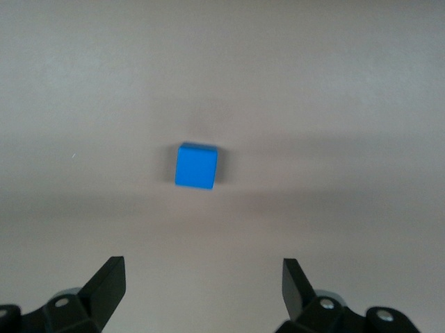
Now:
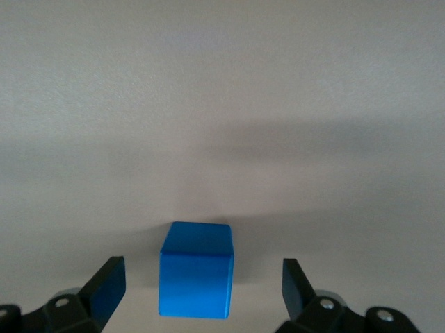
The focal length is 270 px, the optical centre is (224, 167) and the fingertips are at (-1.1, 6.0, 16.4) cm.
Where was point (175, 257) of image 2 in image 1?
[187, 150]
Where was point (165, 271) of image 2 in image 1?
[181, 157]
